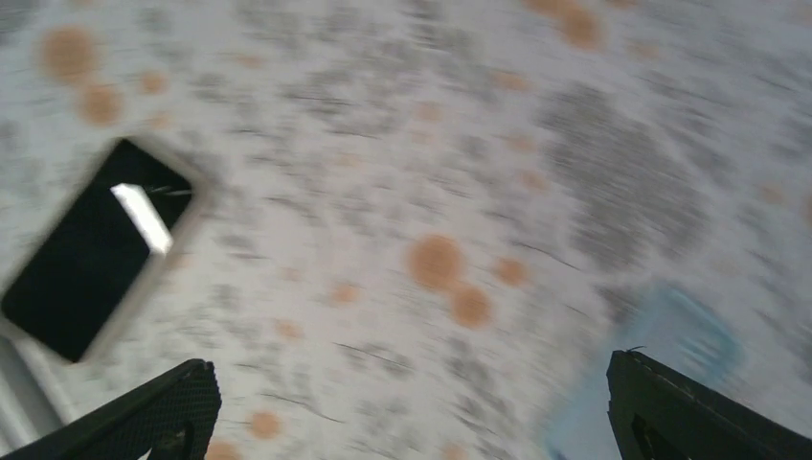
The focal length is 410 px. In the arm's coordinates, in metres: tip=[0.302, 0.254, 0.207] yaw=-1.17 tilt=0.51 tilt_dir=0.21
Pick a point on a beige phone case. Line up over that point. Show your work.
Beige phone case: at (142, 287)
Where the gripper would land: (390, 299)
Offset right in the image: about -0.170 m
Offset up in the image: about 0.010 m
Image right, in the arm's axes = (cos(yaw), sin(yaw)) = (cos(-1.17), sin(-1.17)) = (0.390, -0.921)
Image up, in the arm's axes = (-sin(yaw), cos(yaw)) = (0.921, 0.390)
Move = offset right * image right + offset up * image up = -0.170 * (0.390, -0.921) + 0.010 * (0.921, 0.390) = (-0.057, 0.160) m
New position = tip + move = (0.302, 0.254) + (-0.057, 0.160) = (0.245, 0.414) m
Length of the move = sqrt((-0.057)^2 + 0.160^2) = 0.170 m
Lined up to begin with (within 0.02 m)? 0.170 >= 0.02, so no
